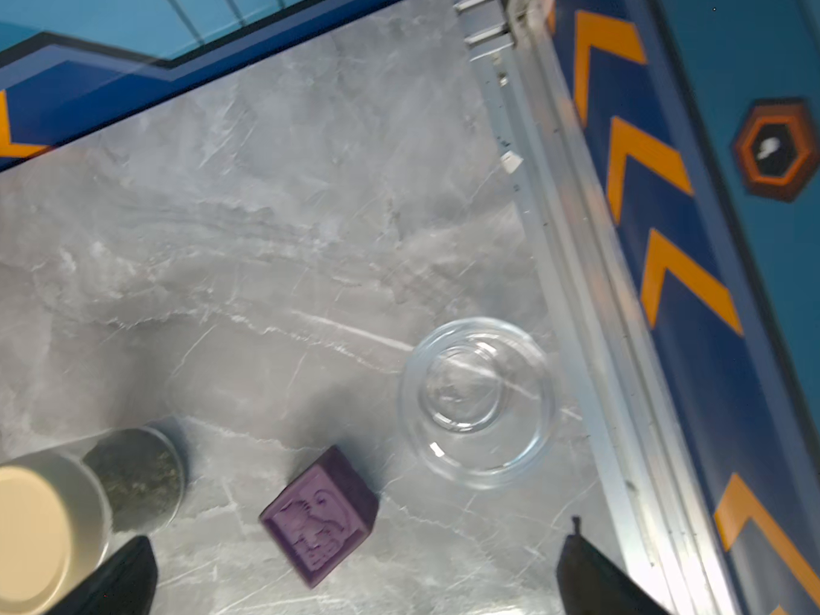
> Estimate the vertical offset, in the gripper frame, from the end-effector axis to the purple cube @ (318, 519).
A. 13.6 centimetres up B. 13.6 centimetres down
B
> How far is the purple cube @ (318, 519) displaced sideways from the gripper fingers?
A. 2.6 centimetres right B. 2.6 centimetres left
B
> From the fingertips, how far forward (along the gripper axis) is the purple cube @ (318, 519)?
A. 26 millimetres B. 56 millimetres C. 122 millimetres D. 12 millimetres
C
